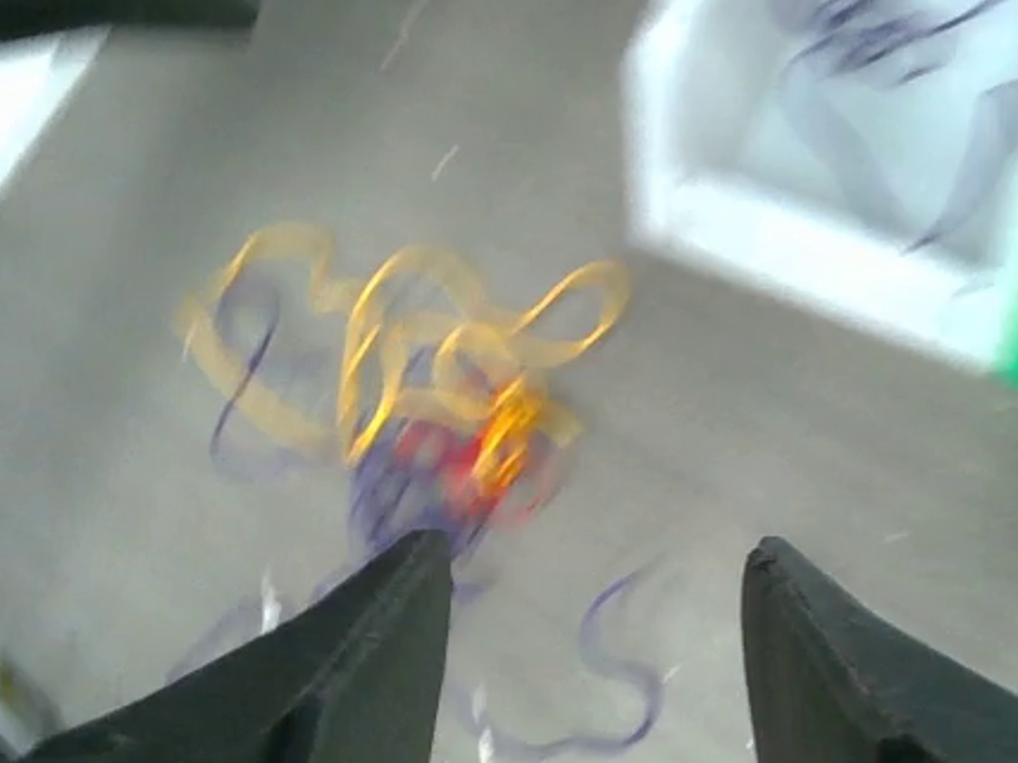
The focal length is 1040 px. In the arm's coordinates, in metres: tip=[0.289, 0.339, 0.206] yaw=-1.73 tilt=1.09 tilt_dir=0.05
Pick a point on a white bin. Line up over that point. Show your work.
White bin: pixel (842, 103)
Spot straight below the gripper: (820, 587)
Error right in the picture ≈ 0.015 m
Error up in the picture ≈ 0.157 m
Picture right, in the arm's axes = (cos(yaw), sin(yaw)) = (cos(-1.73), sin(-1.73)) = (-0.159, -0.987)
Picture up, in the arm's axes = (-sin(yaw), cos(yaw)) = (0.987, -0.159)
Move = error right * picture right + error up * picture up = 0.015 * (-0.159, -0.987) + 0.157 * (0.987, -0.159) = (0.153, -0.040) m
Target = tip + move = (0.289, 0.339) + (0.153, -0.040) = (0.442, 0.299) m
Distance to move = sqrt(0.153^2 + (-0.040)^2) = 0.158 m
Lined up already (within 0.02 m)? 0.158 >= 0.02, so no
